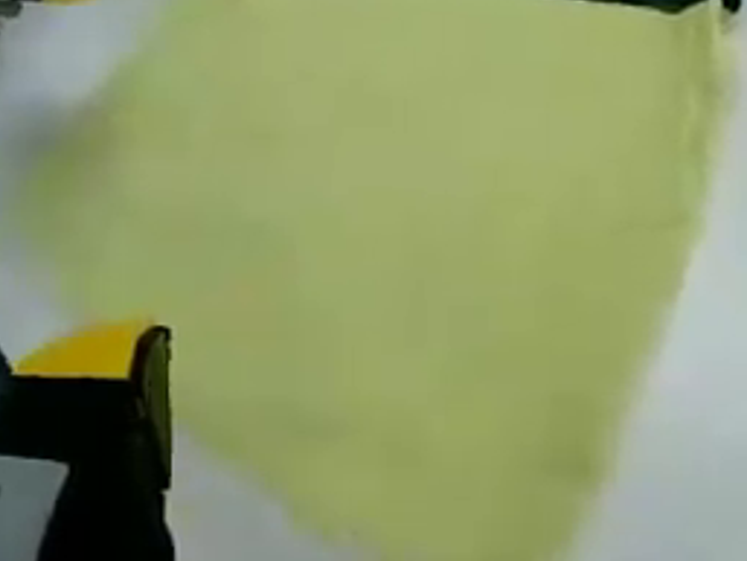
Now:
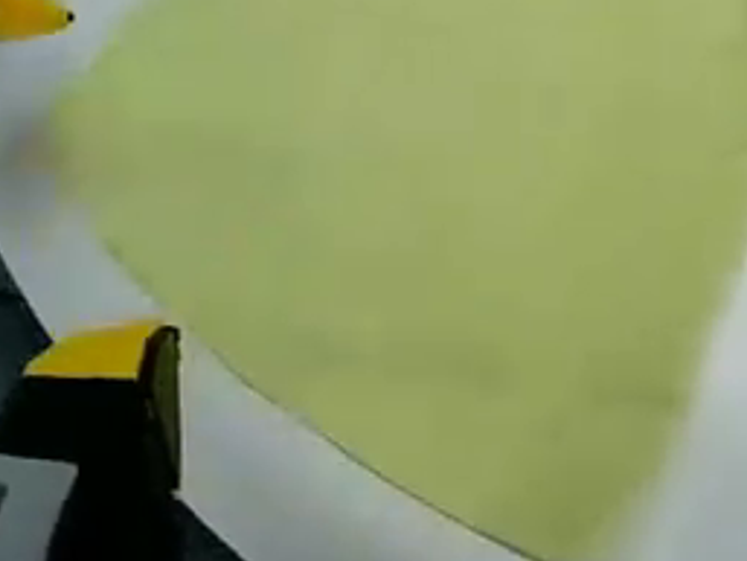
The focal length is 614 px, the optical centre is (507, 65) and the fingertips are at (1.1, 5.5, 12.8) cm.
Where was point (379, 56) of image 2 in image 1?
[321, 138]
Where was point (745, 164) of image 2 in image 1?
[663, 242]
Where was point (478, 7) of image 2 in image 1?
[413, 89]
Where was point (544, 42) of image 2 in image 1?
[475, 124]
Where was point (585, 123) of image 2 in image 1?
[510, 205]
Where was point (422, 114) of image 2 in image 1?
[361, 196]
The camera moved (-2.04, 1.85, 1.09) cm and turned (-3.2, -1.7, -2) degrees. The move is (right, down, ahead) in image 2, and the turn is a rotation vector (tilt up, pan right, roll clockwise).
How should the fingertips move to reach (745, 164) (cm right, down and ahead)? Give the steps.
Same point in image 1: (663, 242)
Lens distortion: too large to triangulate
Estimated depth ≈ 18.1 cm
Right of the camera ≈ 7.5 cm
Down from the camera ≈ 3.1 cm
Offset = (right, down, depth) - fingertips = (7.5, 3.1, 18.1) - (1.1, 5.5, 12.8) = (6.4, -2.4, 5.3) cm
Between the fingers? no
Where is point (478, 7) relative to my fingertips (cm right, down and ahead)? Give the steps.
Same point in image 1: (413, 89)
Lens distortion: small
With the camera's turn undone = (413, 89) rotated by (3.2, 1.7, 2) degrees = (431, 52)
Disparity in x = 431 - 478 = -47 px
Pixels from centre = 431 - 507 = -76 px
Depth = (focal length * move right - pixels from centre * move ahead) / disparity = (614 * (-2.04) - (-76) * 1.09) / (-47) = (-1252.56 - (-82.84)) / (-47) = -1169.72 / (-47) = 24.9 cm
Right of the camera = (x - centre x) * depth / focal length = (478 - 507) * 24.9 / 614 = -1.2 cm
Down from the camera = (y - centre y) * depth / focal length = (7 - 65) * 24.9 / 614 = -2.4 cm
Offset = (right, down, depth) - fingertips = (-1.2, -2.4, 24.9) - (1.1, 5.5, 12.8) = (-2.3, -7.9, 12.1) cm
Between the fingers? no
